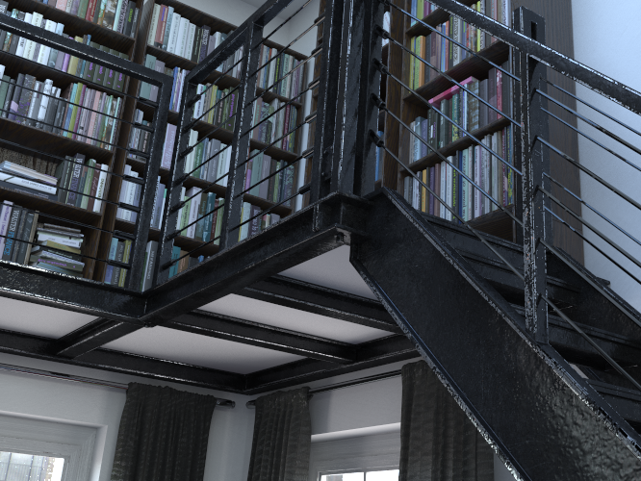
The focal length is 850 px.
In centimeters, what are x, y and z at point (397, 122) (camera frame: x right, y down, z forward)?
(28, -44, 313)

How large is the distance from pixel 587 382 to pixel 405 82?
1777mm

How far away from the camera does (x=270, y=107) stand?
13.8ft

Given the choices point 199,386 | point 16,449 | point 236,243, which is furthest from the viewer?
point 199,386

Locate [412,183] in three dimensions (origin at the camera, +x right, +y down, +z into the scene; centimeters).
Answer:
(32, -20, 291)

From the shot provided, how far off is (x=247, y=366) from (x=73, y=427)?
77cm

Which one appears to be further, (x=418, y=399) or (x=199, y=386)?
(x=199, y=386)

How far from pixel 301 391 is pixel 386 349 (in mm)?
513

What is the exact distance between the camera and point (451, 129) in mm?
2823

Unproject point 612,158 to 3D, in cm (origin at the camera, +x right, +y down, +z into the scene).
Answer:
(88, -25, 253)

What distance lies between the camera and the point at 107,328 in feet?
10.0

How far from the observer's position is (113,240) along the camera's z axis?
3584mm

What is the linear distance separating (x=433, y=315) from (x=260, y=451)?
6.95ft

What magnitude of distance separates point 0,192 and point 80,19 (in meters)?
0.87

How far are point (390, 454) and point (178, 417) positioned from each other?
0.99 m

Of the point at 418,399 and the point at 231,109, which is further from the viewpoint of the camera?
the point at 231,109

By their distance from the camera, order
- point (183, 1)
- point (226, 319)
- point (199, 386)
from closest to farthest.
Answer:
point (226, 319), point (199, 386), point (183, 1)

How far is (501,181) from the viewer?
253cm

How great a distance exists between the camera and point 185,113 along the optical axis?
3066 millimetres

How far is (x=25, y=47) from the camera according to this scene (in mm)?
3592

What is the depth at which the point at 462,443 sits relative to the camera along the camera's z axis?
2.61 meters

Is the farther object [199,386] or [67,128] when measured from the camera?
[199,386]

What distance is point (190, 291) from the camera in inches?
103
